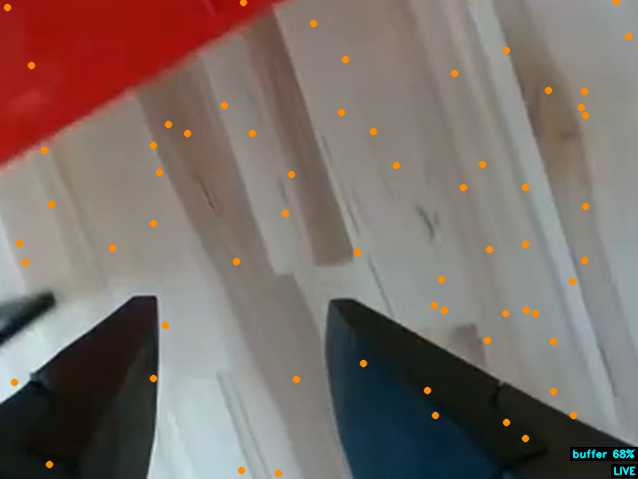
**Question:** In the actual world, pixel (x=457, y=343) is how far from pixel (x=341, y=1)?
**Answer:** approx 16.2 cm

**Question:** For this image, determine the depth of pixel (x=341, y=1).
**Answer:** It's 29.3 cm away.

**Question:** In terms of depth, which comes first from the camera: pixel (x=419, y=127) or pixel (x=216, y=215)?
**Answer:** Pixel (x=419, y=127) is closer.

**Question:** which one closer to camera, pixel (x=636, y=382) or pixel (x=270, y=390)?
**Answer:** Going with pixel (x=636, y=382).

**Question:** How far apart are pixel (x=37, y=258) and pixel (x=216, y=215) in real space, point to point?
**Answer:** Around 13.9 cm, point to point.

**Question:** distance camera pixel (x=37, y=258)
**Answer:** 39.9 cm, roughly.

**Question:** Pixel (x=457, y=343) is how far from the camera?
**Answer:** Looks like 31.9 cm.

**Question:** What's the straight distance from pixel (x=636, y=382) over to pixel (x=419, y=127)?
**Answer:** 13.6 cm

